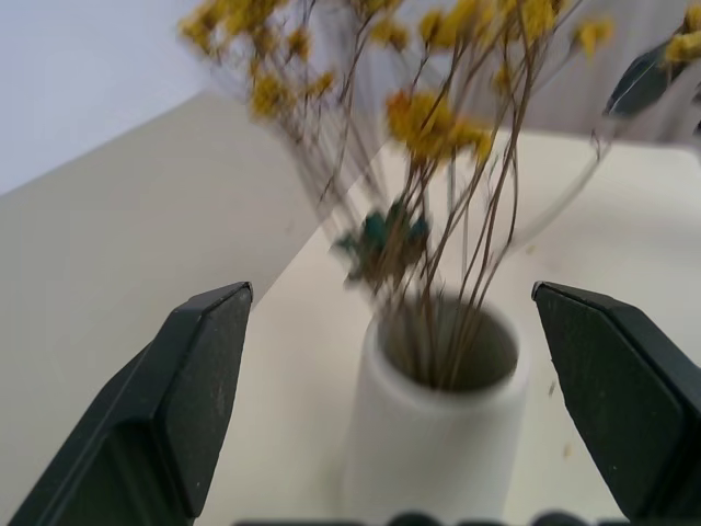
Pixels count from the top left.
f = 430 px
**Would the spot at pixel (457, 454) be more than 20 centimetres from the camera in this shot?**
No

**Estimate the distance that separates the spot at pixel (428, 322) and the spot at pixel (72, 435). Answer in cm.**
Around 12.6 centimetres

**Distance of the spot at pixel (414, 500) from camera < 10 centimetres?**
No

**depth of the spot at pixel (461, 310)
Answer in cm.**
Around 17.1 centimetres

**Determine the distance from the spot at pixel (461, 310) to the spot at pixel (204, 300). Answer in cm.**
Around 11.3 centimetres

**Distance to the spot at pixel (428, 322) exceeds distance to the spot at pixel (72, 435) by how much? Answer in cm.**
Around 10.6 centimetres

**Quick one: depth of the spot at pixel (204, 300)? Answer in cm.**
Around 8.6 centimetres

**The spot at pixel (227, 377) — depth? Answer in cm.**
Around 8.6 centimetres

